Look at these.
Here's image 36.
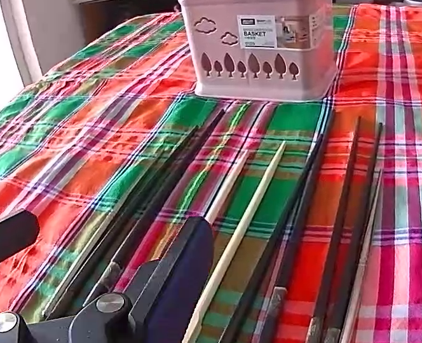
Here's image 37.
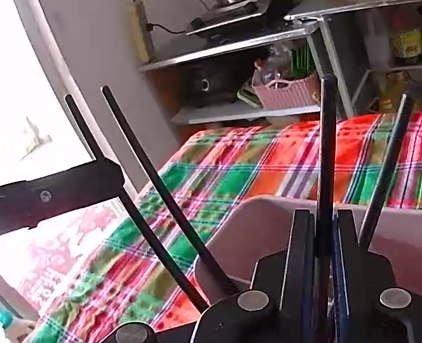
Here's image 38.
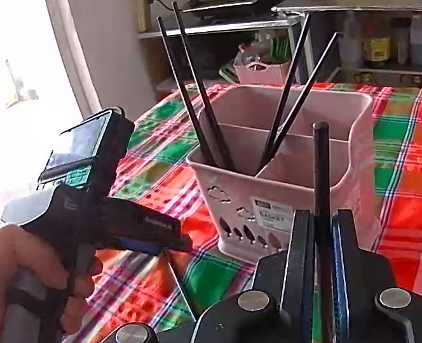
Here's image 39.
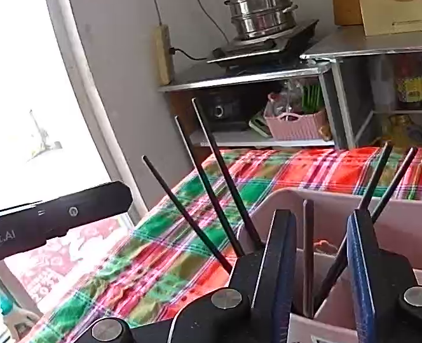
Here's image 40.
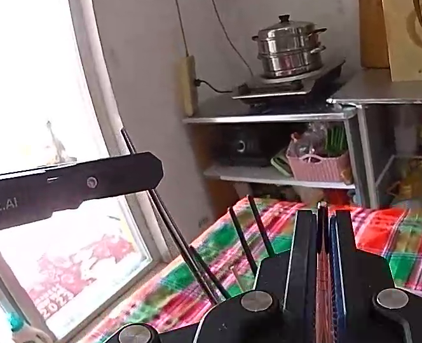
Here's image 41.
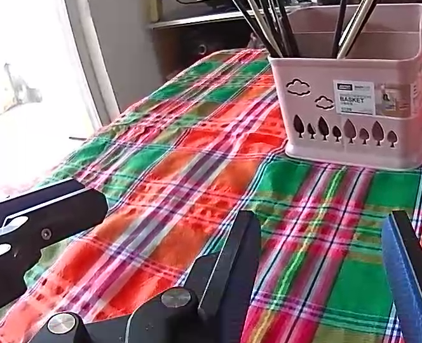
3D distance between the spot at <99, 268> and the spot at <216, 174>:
16cm
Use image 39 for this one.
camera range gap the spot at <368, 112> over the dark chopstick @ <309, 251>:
113cm
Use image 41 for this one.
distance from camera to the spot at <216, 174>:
42cm
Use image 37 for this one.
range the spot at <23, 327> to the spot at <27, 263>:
98cm
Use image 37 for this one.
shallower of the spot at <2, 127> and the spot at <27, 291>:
the spot at <27, 291>
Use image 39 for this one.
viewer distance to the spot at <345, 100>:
121cm
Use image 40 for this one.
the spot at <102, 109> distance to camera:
144cm
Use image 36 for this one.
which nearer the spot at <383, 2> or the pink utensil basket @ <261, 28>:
the pink utensil basket @ <261, 28>
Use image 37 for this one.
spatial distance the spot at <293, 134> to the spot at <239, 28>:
77cm
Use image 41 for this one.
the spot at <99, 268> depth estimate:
34cm
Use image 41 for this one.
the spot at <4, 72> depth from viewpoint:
362cm
